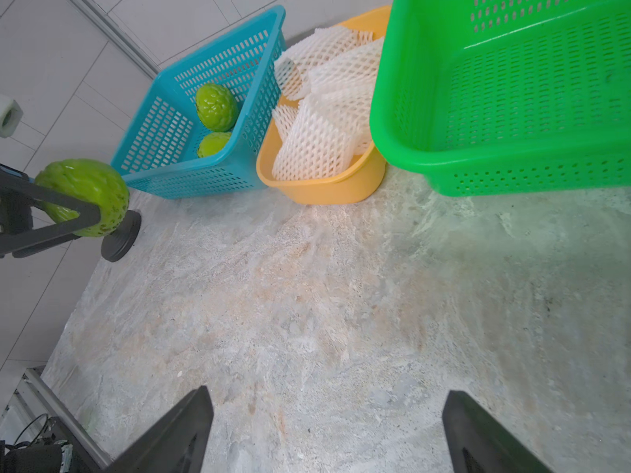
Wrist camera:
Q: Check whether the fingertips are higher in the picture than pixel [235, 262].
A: no
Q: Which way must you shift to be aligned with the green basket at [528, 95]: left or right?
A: right
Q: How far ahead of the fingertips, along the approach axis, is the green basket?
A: 247 mm
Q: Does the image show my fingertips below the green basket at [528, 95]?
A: yes
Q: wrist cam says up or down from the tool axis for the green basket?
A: up
